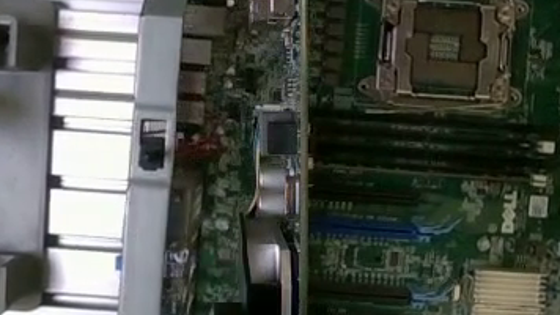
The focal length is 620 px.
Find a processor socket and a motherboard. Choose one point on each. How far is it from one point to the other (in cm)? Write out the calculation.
Processor socket: at (444, 51), depth ~ 38.3 cm
Motherboard: at (486, 62), depth ~ 38.0 cm
Gap across the image ~ 2.6 cm
Depth gap = 38.3 - 38.0 = 0.3 cm
Total distance = sqrt(gap across the image**2 + depth gap**2) = sqrt(2.6**2 + 0.3**2) = 2.6 cm
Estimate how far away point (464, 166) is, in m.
0.386
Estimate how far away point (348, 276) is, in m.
0.389
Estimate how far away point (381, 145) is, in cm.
38.5
